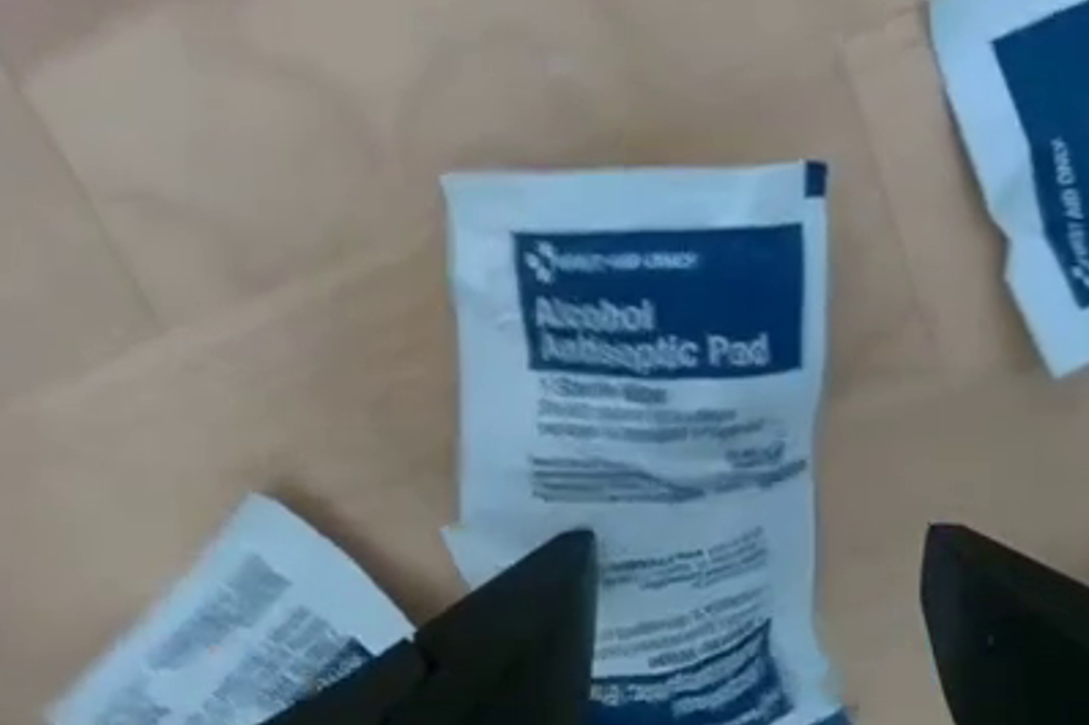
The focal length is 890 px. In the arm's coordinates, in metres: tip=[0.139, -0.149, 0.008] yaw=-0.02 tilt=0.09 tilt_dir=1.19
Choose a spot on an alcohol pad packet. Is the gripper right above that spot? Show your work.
Alcohol pad packet: at (647, 419)
Going straight down, the gripper lands at: (745, 522)
Error right in the picture ~ -0.013 m
Error up in the picture ~ 0.015 m
Picture right, in the arm's axes = (cos(yaw), sin(yaw)) = (cos(-0.02), sin(-0.02)) = (1.000, -0.020)
Picture up, in the arm's axes = (-sin(yaw), cos(yaw)) = (0.020, 1.000)
Move = error right * picture right + error up * picture up = -0.013 * (1.000, -0.020) + 0.015 * (0.020, 1.000) = (-0.013, 0.015) m
Goal = tip + move = (0.139, -0.149) + (-0.013, 0.015) = (0.126, -0.134) m
Distance to move = sqrt((-0.013)**2 + 0.015**2) = 0.01985 m
Lined up (within 0.02 m)? 0.01985 < 0.02, so yes
